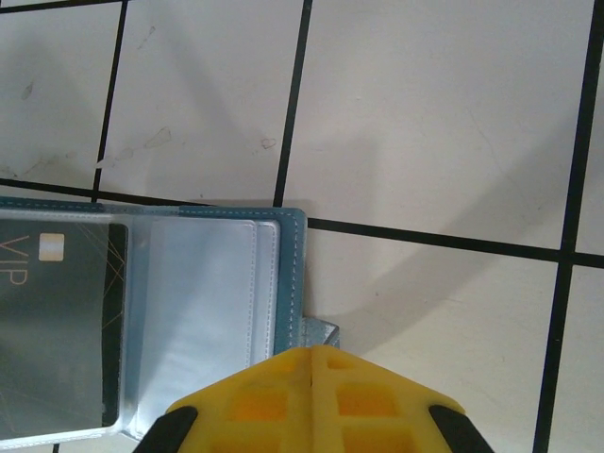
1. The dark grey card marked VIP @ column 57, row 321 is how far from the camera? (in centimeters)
14.8 cm
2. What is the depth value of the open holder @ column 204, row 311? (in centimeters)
14.6 cm
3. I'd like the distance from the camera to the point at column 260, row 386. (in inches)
2.8 in
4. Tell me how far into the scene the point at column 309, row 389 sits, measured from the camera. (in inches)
2.7 in
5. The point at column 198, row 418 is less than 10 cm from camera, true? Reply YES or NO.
YES
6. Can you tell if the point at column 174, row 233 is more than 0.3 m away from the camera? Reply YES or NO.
NO
